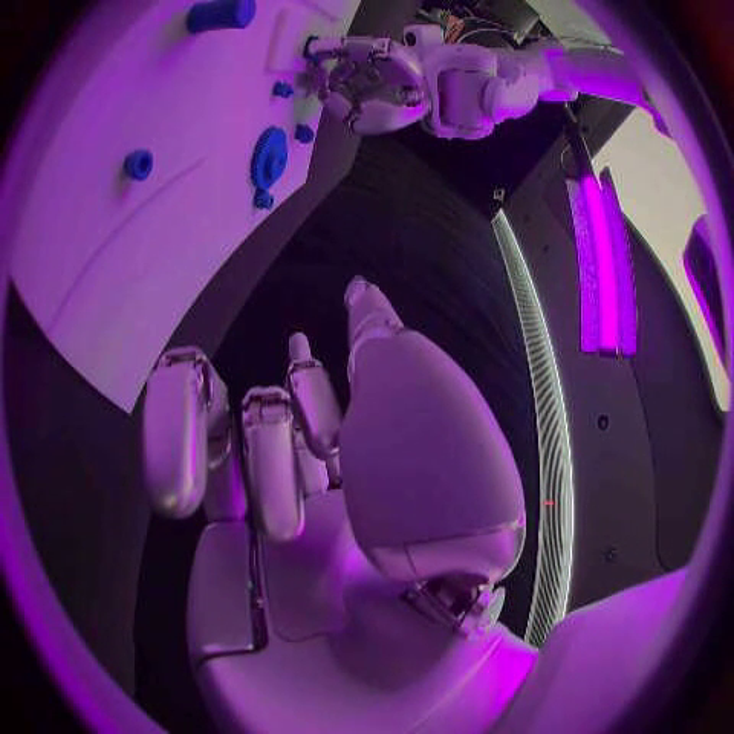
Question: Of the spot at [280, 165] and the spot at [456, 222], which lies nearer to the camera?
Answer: the spot at [280, 165]

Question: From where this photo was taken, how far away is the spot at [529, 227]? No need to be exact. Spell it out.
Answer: one thousand four hundred eight millimetres

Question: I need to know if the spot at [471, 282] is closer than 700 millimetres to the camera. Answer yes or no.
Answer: no

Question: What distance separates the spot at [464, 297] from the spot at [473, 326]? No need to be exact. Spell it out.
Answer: one hundred fifty-six millimetres

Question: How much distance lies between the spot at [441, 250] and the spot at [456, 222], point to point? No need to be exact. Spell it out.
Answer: five hundred forty-two millimetres

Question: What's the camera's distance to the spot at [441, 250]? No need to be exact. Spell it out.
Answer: one thousand one hundred seventy millimetres

